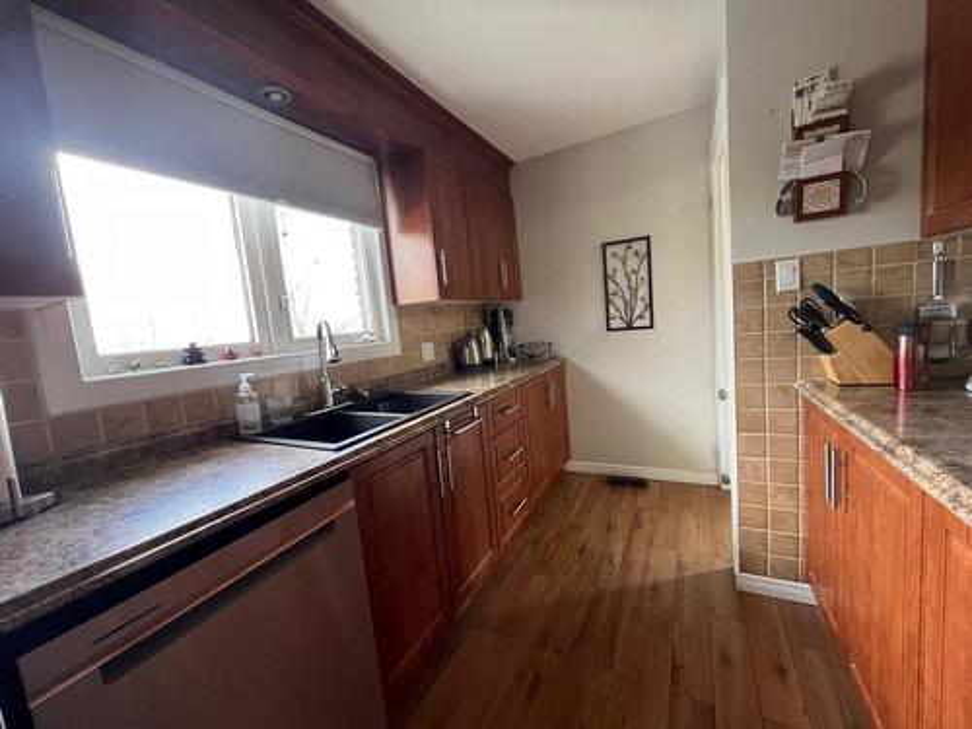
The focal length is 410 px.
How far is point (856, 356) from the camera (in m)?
1.277
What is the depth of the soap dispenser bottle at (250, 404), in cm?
141.0
